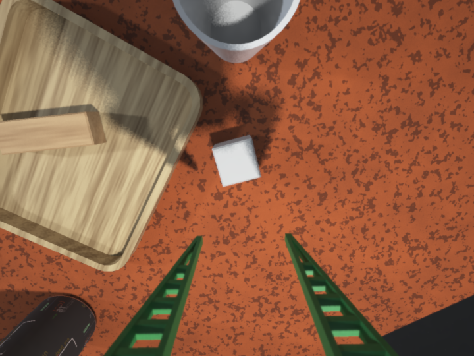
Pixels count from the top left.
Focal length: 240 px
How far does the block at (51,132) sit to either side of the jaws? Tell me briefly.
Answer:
Roughly 15.6 cm to the left.
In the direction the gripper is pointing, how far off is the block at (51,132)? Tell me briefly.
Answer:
I'd say 6.7 cm.
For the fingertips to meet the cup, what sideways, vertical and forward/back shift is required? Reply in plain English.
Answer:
0.6 cm to the left, 14.2 cm up and 8.8 cm forward to reach the cup.
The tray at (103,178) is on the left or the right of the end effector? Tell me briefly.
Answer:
Left, that's it.
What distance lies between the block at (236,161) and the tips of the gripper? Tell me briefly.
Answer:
It measures 7.0 cm.
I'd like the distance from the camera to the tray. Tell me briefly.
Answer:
I'd say 22.3 cm.
